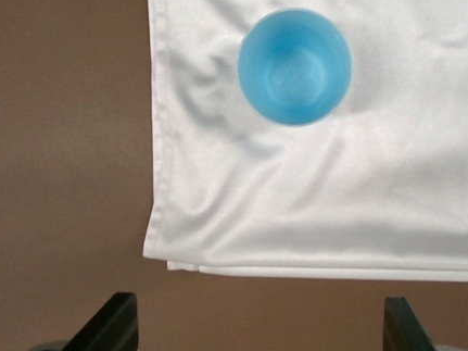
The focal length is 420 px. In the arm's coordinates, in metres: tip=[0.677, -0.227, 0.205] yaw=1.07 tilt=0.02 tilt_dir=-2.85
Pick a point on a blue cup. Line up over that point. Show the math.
Blue cup: pixel (295, 63)
Going straight down, the gripper lands at: (279, 211)
Gap right in the picture ≈ 0.016 m
Gap up in the picture ≈ 0.125 m
Picture right, in the arm's axes = (cos(yaw), sin(yaw)) = (cos(1.07), sin(1.07)) = (0.480, 0.877)
Picture up, in the arm's axes = (-sin(yaw), cos(yaw)) = (-0.877, 0.480)
Move = gap right × picture right + gap up × picture up = 0.016 × (0.480, 0.877) + 0.125 × (-0.877, 0.480) = (-0.102, 0.074) m
New position = tip + move = (0.677, -0.227) + (-0.102, 0.074) = (0.575, -0.153) m
Distance to move = √((-0.102)² + 0.074²) = 0.126 m
Lined up already (within 0.02 m)? 0.126 ≥ 0.02, so no
